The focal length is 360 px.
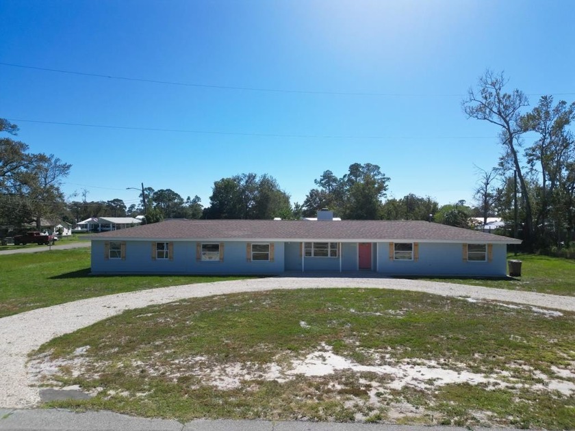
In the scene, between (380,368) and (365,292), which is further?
(365,292)

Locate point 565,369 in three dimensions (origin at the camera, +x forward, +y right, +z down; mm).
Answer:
(6352, 4923, 2738)

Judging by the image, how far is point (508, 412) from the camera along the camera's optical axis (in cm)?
472

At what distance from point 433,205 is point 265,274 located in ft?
153

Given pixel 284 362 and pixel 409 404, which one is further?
pixel 284 362

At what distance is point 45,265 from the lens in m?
24.2

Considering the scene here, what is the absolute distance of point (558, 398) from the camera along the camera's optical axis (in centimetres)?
519

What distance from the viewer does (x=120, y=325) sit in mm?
9477

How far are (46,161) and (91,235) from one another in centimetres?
3678

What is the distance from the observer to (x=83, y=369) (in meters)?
6.48

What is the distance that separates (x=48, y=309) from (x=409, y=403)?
11.4 meters

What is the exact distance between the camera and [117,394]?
17.6ft

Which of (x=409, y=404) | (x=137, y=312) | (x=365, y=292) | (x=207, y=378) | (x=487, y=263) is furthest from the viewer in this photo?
(x=487, y=263)

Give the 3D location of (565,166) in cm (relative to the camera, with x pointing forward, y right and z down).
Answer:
(3991, 3101, -545)

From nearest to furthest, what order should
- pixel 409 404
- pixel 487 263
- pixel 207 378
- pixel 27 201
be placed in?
1. pixel 409 404
2. pixel 207 378
3. pixel 487 263
4. pixel 27 201

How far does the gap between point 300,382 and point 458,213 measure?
42.8 meters

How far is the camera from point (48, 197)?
50906 mm

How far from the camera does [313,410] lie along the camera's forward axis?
4.84 m

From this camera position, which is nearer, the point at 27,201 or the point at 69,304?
the point at 69,304

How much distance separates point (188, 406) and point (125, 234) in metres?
18.0

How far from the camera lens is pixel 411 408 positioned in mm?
4875

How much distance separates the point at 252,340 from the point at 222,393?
2640 mm

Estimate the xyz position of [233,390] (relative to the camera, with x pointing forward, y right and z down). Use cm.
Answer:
(543, -81, 266)
